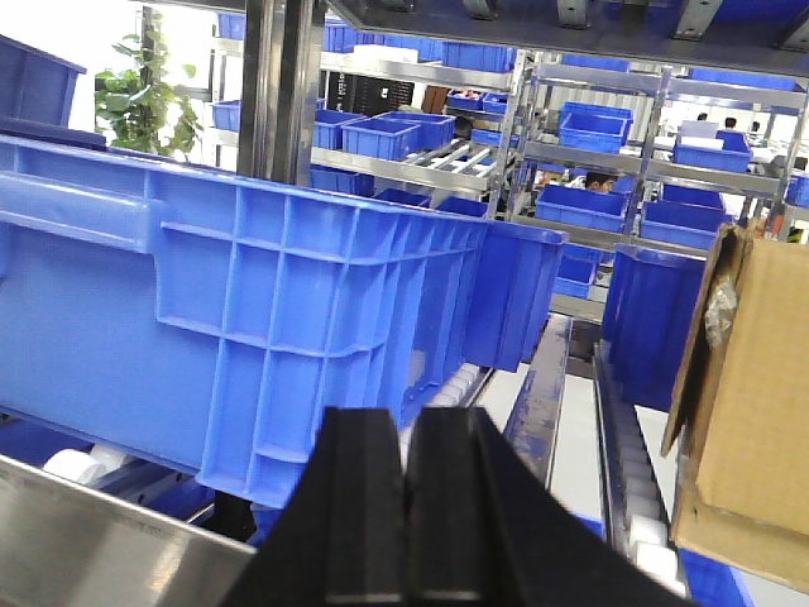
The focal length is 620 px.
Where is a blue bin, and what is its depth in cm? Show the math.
Position in the image: (521, 256)
Edge pixels: (494, 365), (529, 227)
Apparent size = √((529 - 494)² + (365 - 227)²) = 142 px
Actual size ≈ 16.4 cm
Depth = focal length · actual size / apparent size = 620 · 16.4 / 142 = 71.6 cm
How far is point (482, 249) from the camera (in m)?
0.680
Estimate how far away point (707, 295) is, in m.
0.375
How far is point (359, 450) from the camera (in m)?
0.101
